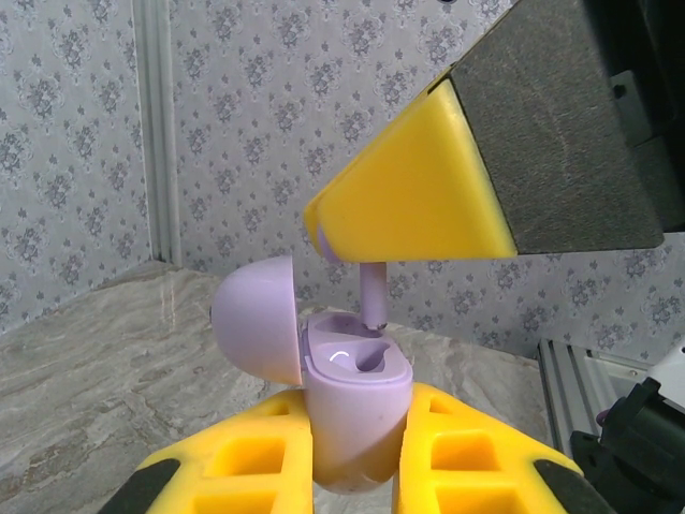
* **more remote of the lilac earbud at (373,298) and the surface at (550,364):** The surface at (550,364)
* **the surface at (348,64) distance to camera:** 64.5 cm
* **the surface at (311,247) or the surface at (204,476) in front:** The surface at (204,476)
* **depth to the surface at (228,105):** 72.8 cm
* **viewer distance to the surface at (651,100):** 8.5 cm
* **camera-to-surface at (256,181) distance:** 76.3 cm
